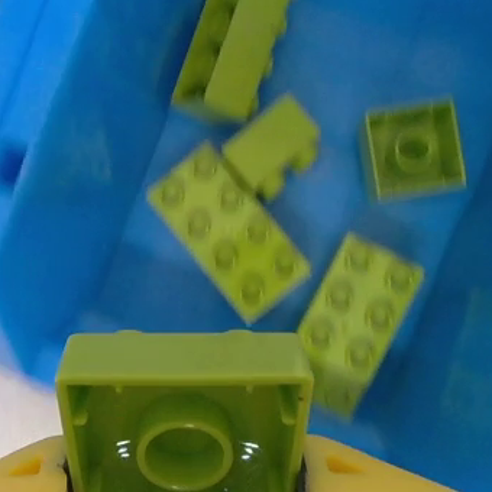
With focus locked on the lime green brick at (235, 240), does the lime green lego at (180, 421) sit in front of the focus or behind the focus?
in front of the focus
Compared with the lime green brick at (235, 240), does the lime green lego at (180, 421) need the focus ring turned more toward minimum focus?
yes
